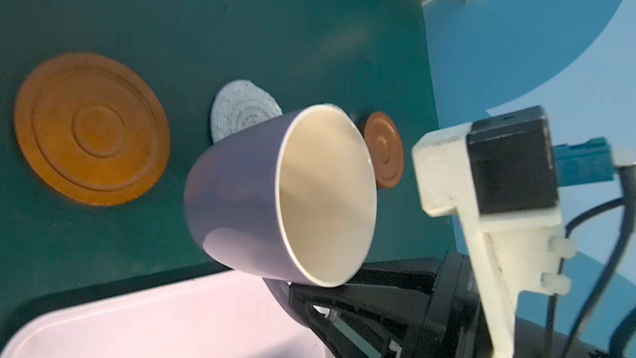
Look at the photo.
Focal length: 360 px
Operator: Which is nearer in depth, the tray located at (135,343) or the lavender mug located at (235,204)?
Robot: the lavender mug
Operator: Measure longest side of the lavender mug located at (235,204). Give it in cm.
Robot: 11.3 cm
